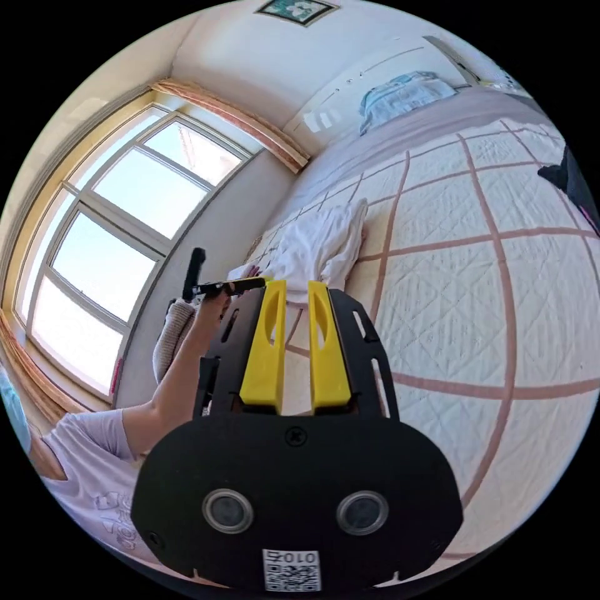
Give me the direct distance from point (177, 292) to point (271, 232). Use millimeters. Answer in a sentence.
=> Between point (177, 292) and point (271, 232), the distance is 835 mm.
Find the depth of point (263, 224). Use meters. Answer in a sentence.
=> From the lens, point (263, 224) is about 1.464 m away.
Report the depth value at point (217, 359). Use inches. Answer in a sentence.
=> The distance between the lens and point (217, 359) is 2.9 in.
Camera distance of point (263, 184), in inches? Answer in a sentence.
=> The camera sees point (263, 184) at a depth of 58.1 in.
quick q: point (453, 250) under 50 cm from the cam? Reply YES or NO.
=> YES
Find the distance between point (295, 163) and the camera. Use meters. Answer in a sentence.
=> Measured from the camera, point (295, 163) is 1.545 m away.
